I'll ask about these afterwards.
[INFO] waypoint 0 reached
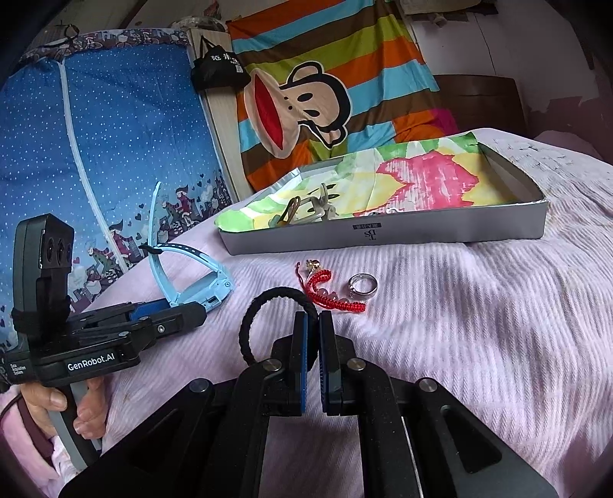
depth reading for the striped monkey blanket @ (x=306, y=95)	122.1 cm
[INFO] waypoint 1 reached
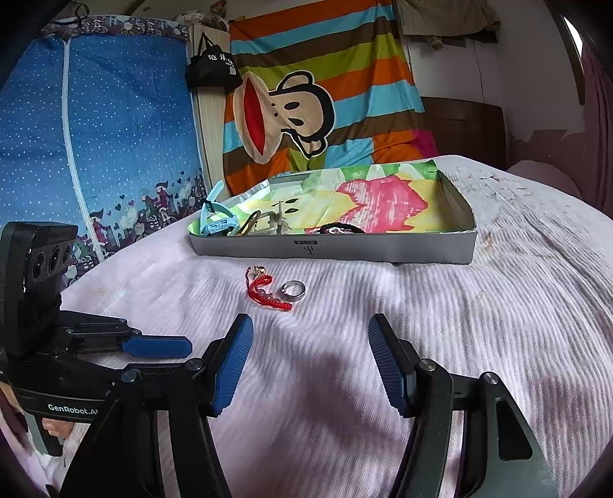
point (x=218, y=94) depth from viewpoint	115.5 cm
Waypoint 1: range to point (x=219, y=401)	6.5 cm
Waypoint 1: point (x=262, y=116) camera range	123.6 cm
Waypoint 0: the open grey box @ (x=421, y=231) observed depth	16.3 cm
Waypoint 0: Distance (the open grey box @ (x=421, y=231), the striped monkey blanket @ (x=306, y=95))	145.6 cm
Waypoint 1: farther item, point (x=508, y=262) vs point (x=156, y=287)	Point (x=156, y=287)
